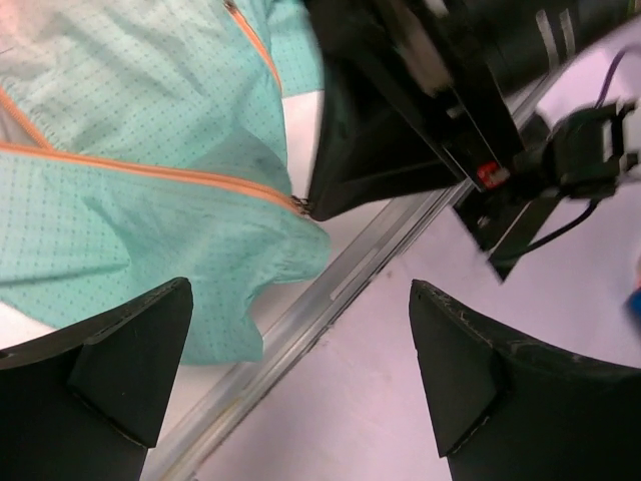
If the gripper shifted slightly left, as seen from its camera, would its distance to the orange zipper at <236, 17> become smaller or larger?
smaller
Suppose a hand presses on the camera-view left side of the orange zipper at <236, 17> and shoves it sideways; will the orange zipper at <236, 17> go away from the gripper or toward the gripper?
toward the gripper
